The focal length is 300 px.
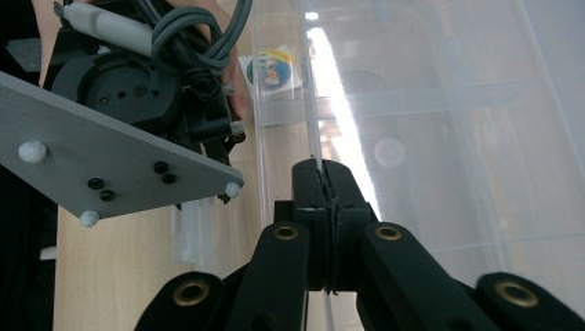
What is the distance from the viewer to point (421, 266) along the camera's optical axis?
0.204 ft

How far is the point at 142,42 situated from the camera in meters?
0.126

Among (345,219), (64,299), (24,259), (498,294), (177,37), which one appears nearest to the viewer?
(498,294)

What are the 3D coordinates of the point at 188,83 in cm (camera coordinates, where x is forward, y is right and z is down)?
(13.4, -4.6, -3.7)

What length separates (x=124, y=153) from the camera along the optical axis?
103 millimetres

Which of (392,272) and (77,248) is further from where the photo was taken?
(77,248)

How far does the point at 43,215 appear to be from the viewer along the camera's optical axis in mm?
340

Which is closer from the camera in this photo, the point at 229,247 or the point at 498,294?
the point at 498,294

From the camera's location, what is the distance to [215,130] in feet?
0.484

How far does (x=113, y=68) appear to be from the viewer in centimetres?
13.5

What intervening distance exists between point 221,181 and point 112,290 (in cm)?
21.6

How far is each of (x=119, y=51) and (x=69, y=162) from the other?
61mm

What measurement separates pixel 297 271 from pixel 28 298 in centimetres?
38.9

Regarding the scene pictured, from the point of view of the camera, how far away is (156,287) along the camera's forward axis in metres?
0.266

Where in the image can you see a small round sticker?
[271, 71]

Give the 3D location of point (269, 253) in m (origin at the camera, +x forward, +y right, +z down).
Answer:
(0.066, -0.005, 0.019)

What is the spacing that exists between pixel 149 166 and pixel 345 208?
0.073 m

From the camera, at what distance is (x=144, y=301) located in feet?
0.859
